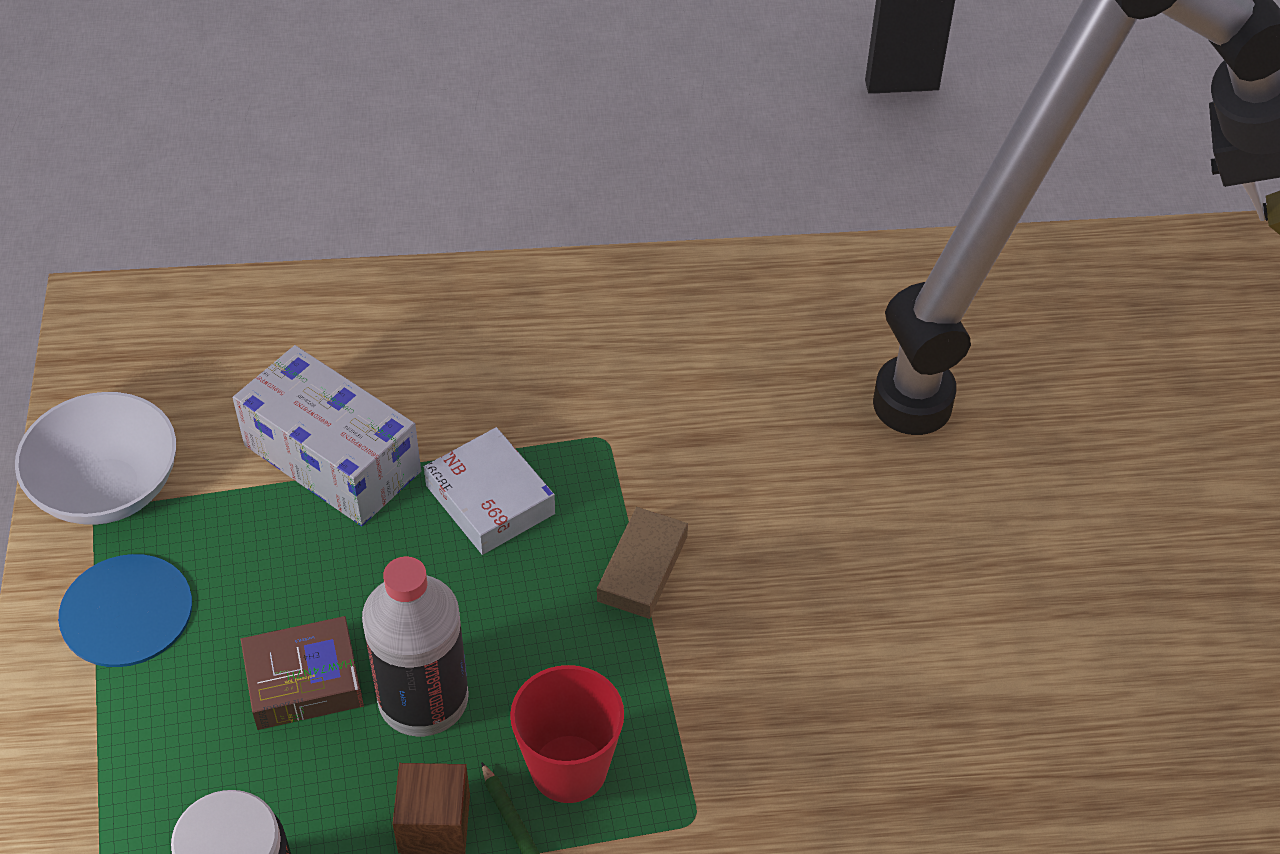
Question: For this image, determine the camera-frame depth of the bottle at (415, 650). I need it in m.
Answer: 1.34

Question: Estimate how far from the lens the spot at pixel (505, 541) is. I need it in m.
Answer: 1.55

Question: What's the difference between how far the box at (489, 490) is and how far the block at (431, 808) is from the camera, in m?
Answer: 0.20

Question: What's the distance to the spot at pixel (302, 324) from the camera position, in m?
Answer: 1.70

